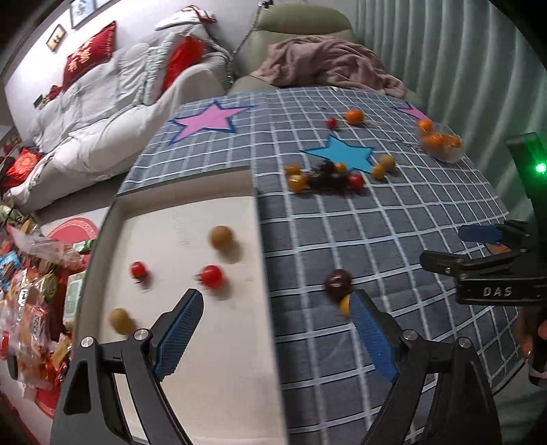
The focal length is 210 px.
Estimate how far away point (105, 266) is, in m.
0.199
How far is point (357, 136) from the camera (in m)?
0.346
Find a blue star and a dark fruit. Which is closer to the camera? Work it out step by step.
Blue star: at (337, 150), depth ≈ 31.6 cm
Dark fruit: at (338, 280), depth ≈ 17.1 cm
Compare the depths: 17.1 < 31.6
Closer: dark fruit
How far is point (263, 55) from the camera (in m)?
0.938
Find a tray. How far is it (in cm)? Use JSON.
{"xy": [223, 391], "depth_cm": 13.4}
